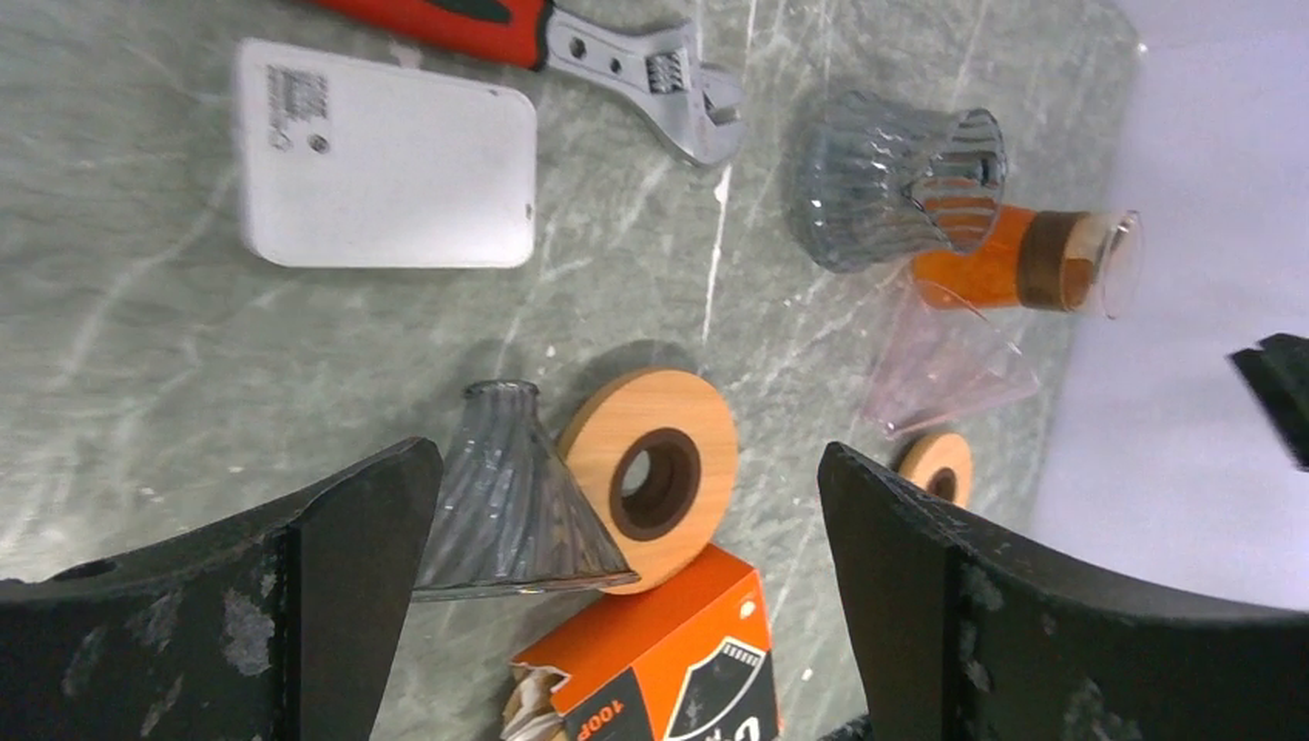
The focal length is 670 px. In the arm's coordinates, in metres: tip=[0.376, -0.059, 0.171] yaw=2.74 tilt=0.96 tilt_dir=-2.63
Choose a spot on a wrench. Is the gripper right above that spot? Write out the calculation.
Wrench: pixel (516, 31)
Where the gripper would land: (378, 360)
Offset right in the picture: about 0.054 m
Offset up in the picture: about 0.129 m
Picture right, in the arm's axes = (cos(yaw), sin(yaw)) = (cos(2.74), sin(2.74)) = (-0.920, 0.391)
Picture up, in the arm's axes = (-sin(yaw), cos(yaw)) = (-0.391, -0.920)
Move = offset right * picture right + offset up * picture up = 0.054 * (-0.920, 0.391) + 0.129 * (-0.391, -0.920) = (-0.100, -0.098) m
New position = tip + move = (0.376, -0.059) + (-0.100, -0.098) = (0.276, -0.157) m
Distance to move = sqrt((-0.100)^2 + (-0.098)^2) = 0.140 m
Lined up (within 0.02 m)? 0.140 >= 0.02, so no
